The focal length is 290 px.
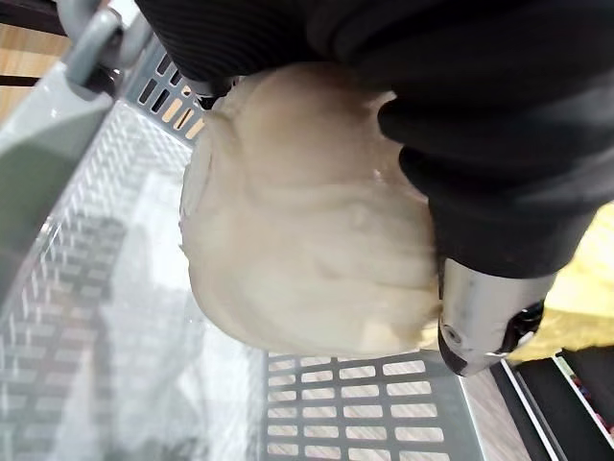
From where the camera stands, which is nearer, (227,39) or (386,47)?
(386,47)

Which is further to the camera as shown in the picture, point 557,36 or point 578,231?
point 578,231

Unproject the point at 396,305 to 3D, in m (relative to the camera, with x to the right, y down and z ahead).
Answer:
(0.025, 0.021, 0.089)

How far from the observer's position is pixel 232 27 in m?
0.071

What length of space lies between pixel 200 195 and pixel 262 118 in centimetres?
3.2

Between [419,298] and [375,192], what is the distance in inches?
1.43

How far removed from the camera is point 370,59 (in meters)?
0.053

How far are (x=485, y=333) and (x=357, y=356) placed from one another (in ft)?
0.131

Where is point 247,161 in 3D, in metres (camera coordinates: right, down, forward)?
(-0.020, -0.022, 0.084)

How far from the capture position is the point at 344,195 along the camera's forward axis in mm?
78

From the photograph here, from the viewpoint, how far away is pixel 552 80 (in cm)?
4.2

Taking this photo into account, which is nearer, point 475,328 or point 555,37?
point 555,37

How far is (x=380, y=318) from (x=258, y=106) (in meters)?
0.072

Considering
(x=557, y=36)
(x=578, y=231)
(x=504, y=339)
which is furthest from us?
(x=504, y=339)

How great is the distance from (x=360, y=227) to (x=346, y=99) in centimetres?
3.4

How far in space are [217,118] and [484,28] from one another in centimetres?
7.2

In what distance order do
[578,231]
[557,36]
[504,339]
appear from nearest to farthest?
[557,36], [578,231], [504,339]

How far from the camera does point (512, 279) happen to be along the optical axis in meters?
0.071

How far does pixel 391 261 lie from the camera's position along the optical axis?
82 millimetres

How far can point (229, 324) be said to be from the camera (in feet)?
0.338

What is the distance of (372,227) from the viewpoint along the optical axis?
79mm

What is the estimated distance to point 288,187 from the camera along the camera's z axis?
80 millimetres

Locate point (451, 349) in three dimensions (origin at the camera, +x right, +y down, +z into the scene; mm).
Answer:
(44, 35, 94)
